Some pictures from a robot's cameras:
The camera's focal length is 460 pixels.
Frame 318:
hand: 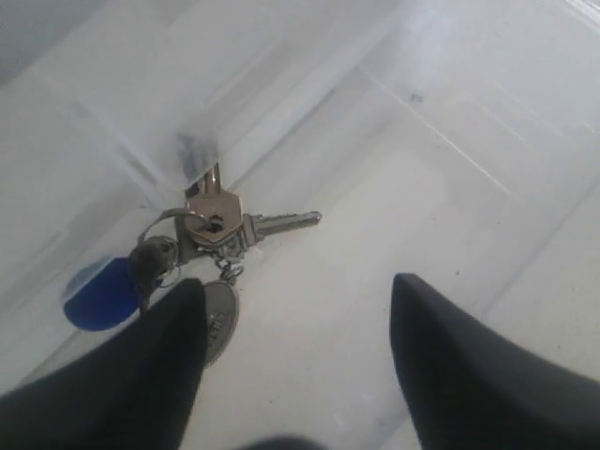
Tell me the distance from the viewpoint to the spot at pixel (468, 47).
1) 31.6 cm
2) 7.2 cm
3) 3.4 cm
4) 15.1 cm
1
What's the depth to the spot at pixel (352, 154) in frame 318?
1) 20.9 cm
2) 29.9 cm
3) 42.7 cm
2
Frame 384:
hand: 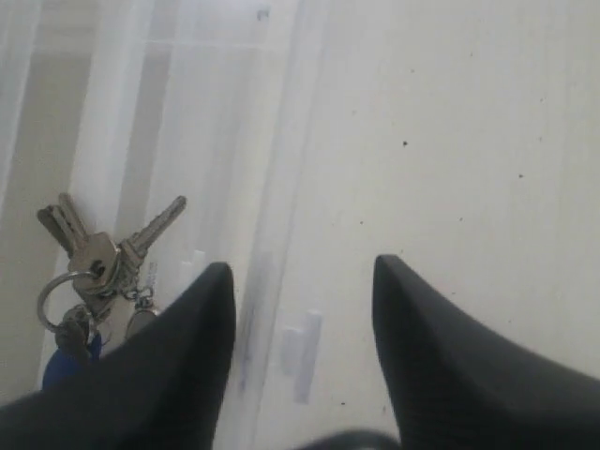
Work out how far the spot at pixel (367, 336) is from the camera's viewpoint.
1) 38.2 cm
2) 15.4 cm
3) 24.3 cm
3
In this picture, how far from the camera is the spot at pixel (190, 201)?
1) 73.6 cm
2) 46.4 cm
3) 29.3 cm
3
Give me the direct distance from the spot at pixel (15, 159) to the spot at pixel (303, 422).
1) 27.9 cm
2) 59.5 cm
1
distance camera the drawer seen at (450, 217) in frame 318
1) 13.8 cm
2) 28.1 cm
2
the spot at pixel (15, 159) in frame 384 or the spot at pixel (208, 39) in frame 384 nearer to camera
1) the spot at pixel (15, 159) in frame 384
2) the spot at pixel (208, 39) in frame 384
2
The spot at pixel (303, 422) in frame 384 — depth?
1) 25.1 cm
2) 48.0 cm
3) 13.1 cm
1
